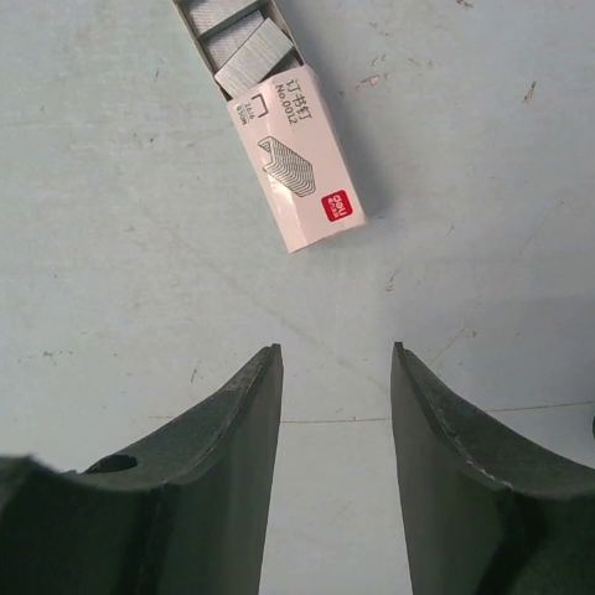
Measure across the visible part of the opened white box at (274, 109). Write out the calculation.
Physical span ≈ 2.9 cm
Edges: (236, 127), (317, 90)
Apparent span = sqrt((317 - 236)^2 + (127 - 90)^2) = 89 px
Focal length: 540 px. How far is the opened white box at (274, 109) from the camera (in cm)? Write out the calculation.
Depth = focal length * physical span / apparent span = 540 * 2.9 / 89 = 17.6 cm
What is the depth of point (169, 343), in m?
0.212
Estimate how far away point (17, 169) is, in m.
0.197
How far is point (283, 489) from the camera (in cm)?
22.6
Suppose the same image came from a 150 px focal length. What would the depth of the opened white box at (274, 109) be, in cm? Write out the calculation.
Depth = focal length * physical span / apparent span = 150 * 2.9 / 89 = 4.9 cm
